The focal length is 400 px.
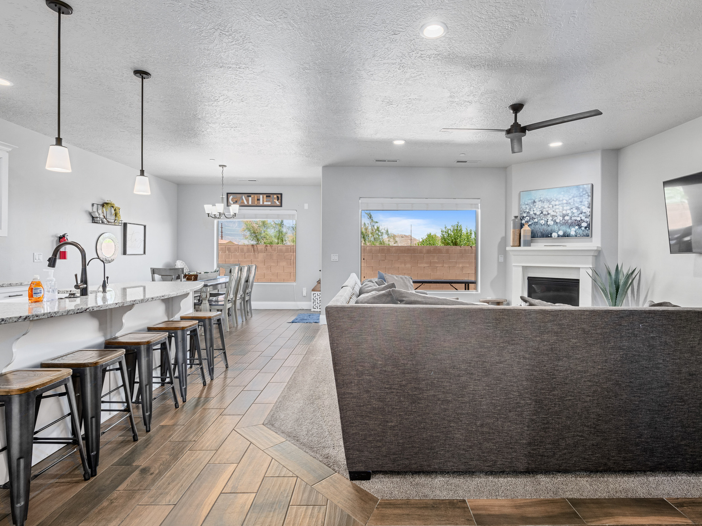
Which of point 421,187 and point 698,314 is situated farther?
point 421,187

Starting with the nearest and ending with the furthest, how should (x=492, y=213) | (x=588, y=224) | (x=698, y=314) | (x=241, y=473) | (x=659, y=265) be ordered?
(x=698, y=314) → (x=241, y=473) → (x=659, y=265) → (x=588, y=224) → (x=492, y=213)

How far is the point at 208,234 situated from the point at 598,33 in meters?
7.28

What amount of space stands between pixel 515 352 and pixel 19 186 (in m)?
5.16

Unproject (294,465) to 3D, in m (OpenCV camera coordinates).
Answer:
(-0.29, 1.05, 2.13)

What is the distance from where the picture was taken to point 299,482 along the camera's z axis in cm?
197

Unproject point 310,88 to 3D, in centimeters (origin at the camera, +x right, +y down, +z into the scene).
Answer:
(-32, -140, 321)

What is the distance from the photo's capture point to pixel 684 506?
5.52ft

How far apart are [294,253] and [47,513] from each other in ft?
21.1

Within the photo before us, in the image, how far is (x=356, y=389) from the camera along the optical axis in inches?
75.1

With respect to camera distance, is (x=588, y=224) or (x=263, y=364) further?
(x=588, y=224)

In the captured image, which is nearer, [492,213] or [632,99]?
[632,99]

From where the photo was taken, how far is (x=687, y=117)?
12.2ft

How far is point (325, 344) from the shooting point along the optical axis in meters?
4.84

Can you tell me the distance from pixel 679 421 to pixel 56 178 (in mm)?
6212

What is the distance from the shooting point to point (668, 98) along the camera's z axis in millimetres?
3284

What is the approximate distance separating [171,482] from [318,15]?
8.27 ft

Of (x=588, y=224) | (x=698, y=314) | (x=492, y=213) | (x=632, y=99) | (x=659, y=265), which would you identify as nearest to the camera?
(x=698, y=314)

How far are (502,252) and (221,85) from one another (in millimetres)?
4735

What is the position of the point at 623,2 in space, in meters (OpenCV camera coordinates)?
(1.43, -1.37, 2.01)

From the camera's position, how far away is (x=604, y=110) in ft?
11.8

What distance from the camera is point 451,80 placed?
3.02m

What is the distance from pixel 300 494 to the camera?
1.87 meters
